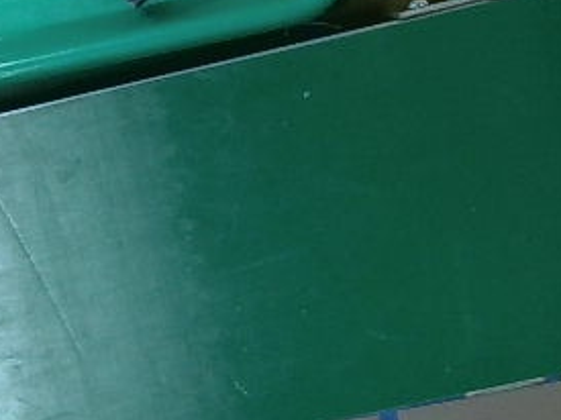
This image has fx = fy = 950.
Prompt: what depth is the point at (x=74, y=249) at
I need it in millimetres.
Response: 370 millimetres.

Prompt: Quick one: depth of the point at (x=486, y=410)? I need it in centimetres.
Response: 45.9 centimetres.

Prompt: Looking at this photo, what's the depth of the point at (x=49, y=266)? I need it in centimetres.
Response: 37.1 centimetres.

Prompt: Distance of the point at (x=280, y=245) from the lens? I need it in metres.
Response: 0.367 metres.

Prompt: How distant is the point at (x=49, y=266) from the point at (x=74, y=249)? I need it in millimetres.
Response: 12 millimetres.

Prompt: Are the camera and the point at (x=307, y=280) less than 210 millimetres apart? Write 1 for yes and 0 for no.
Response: 0

